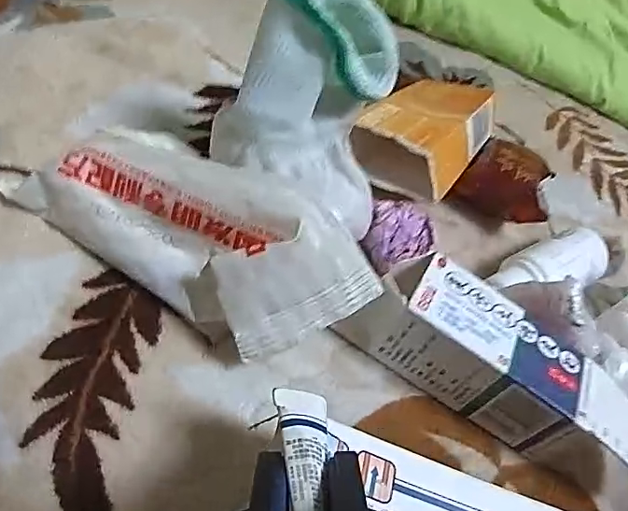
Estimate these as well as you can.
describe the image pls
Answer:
A gripper's dark jaws hold a small white tube over a leaf-patterned cloth scattered with open boxes, wrappers, a white bottle and a white sock with a green edge.
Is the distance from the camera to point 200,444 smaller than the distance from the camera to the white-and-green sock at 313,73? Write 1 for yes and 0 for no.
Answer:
1
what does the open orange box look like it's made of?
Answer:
It looks like thin cardboard.
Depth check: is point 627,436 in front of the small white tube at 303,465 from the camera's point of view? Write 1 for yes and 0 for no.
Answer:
0
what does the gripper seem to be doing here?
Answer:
It seems to be picking up or placing a small white tube among scattered items.
